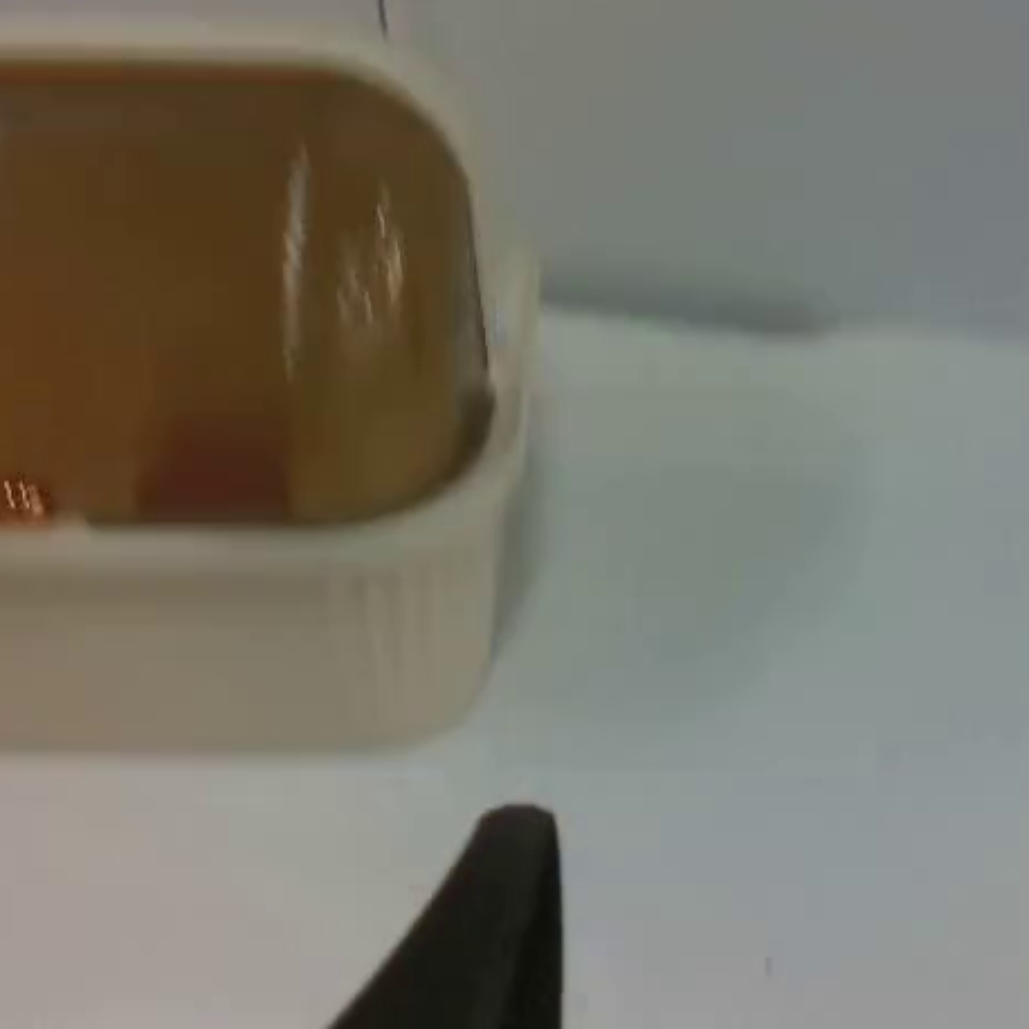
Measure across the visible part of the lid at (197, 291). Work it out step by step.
Real span ~ 16.1 cm
Edges: (197, 61), (197, 522)
Apparent span = 522 - 61 = 461 px
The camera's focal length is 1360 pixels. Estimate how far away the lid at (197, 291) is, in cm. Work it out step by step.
Distance from the camera = focal length * real span / apparent span = 1360 * 16.1 / 461 = 47.5 cm
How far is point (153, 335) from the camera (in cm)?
48.6
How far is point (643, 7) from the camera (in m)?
0.73
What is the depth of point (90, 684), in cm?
51.7
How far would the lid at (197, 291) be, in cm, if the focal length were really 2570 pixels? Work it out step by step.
Distance from the camera = focal length * real span / apparent span = 2570 * 16.1 / 461 = 89.8 cm
